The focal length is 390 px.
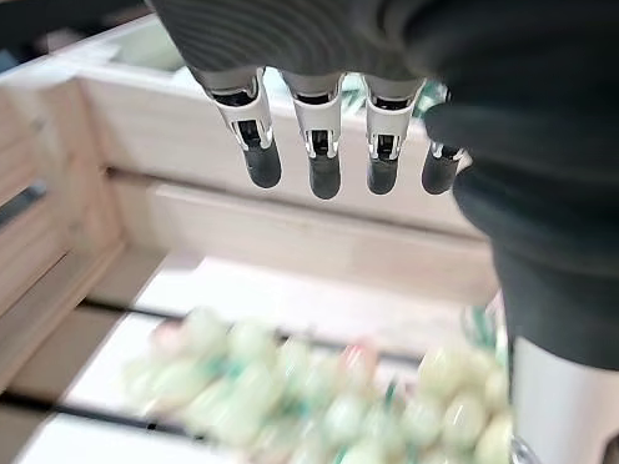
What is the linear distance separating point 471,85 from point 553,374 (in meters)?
0.049

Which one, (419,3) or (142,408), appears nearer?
(419,3)

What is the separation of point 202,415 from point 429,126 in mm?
194

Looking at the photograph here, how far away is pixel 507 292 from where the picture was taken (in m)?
0.065

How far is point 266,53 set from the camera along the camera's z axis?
7.7cm

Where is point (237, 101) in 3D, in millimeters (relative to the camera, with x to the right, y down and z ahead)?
(-22, -41, 133)

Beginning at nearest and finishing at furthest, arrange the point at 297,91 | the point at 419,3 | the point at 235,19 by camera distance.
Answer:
1. the point at 419,3
2. the point at 235,19
3. the point at 297,91

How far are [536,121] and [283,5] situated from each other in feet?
0.133

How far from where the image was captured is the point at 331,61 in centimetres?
7.5

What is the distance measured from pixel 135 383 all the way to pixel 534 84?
26.2 centimetres

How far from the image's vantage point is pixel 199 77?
11.1 centimetres

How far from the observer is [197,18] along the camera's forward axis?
0.072 m

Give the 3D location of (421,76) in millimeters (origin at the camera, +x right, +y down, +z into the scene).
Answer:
(17, -24, 62)

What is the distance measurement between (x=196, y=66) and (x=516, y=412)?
0.098 m

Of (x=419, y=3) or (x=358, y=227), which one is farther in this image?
(x=358, y=227)

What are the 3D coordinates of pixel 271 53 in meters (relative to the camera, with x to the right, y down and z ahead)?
(-0.007, -0.032, 0.077)

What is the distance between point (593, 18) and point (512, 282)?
0.129ft

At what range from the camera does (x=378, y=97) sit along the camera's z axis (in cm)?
14.3

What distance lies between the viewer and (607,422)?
58 millimetres

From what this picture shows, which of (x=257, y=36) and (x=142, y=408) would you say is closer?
(x=257, y=36)

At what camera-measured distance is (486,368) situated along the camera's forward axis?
0.195m

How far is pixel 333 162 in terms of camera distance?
17.9 cm

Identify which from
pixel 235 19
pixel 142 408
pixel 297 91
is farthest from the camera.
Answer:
pixel 142 408
